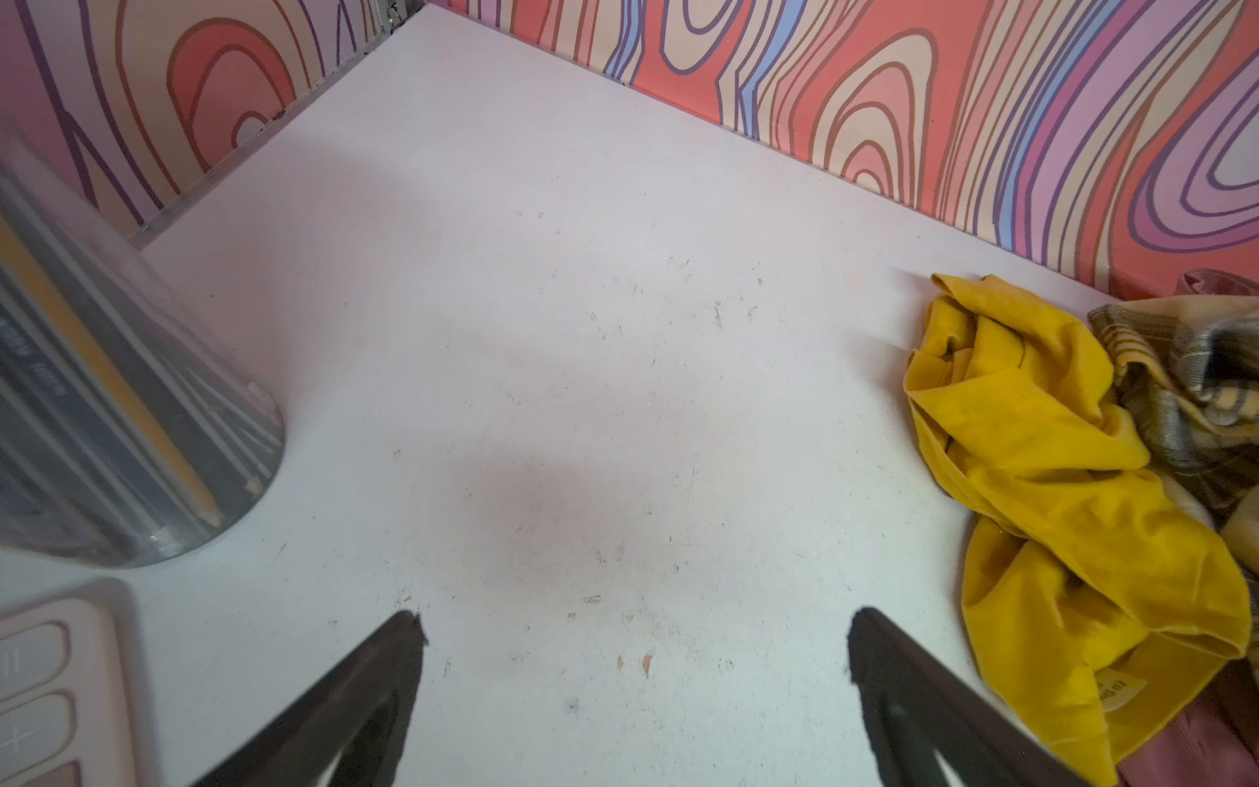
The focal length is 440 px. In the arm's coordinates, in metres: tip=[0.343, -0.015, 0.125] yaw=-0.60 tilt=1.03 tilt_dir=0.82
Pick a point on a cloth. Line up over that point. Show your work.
Cloth: pixel (1103, 591)
Going straight down, the gripper lands at: (559, 658)
Offset right in the picture ~ 0.247 m
Offset up in the picture ~ 0.025 m
Picture right, in the arm's axes = (cos(yaw), sin(yaw)) = (cos(-0.60), sin(-0.60)) = (0.825, -0.565)
Picture up, in the arm's axes = (-sin(yaw), cos(yaw)) = (0.565, 0.825)
Move = offset right * picture right + offset up * picture up = 0.247 * (0.825, -0.565) + 0.025 * (0.565, 0.825) = (0.218, -0.119) m
Goal = tip + move = (0.343, -0.015) + (0.218, -0.119) = (0.561, -0.134) m
Length of the move = sqrt(0.218**2 + (-0.119)**2) = 0.248 m
Lined up before moving (within 0.02 m)? 0.248 >= 0.02, so no
